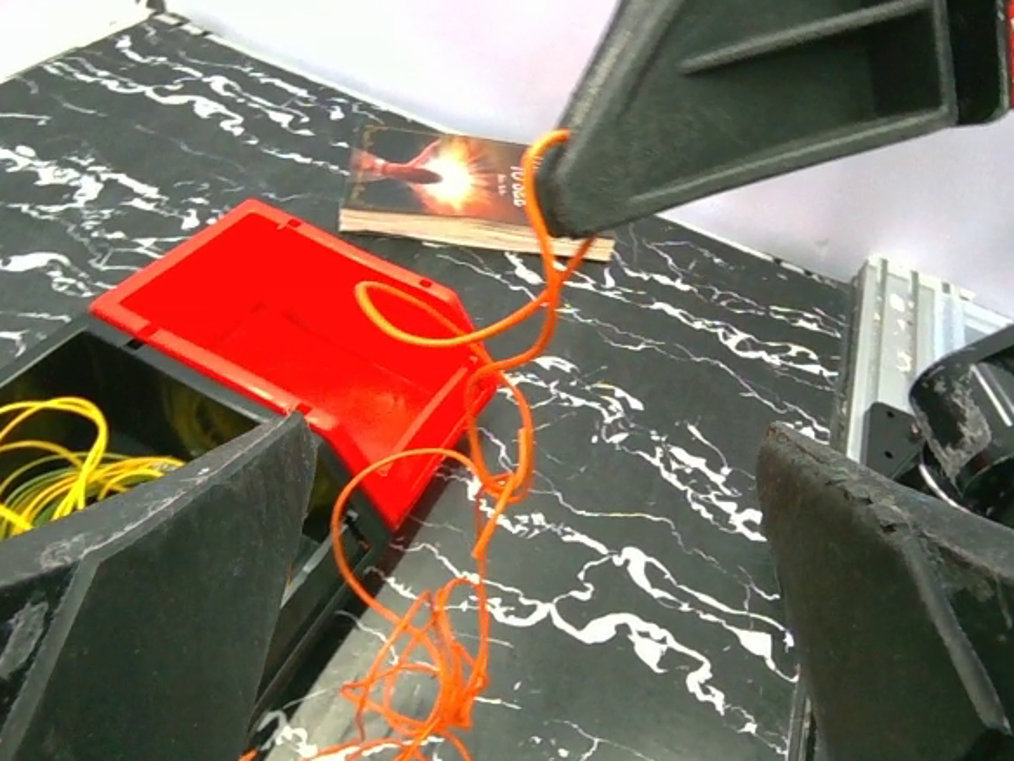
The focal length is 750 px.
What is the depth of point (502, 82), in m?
0.686
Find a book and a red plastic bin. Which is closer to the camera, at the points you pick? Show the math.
Book: at (438, 183), depth: about 60.6 cm
Red plastic bin: at (238, 304), depth: about 46.5 cm
Depths: 46.5 < 60.6
Closer: red plastic bin
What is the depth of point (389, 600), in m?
0.377
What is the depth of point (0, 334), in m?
0.438
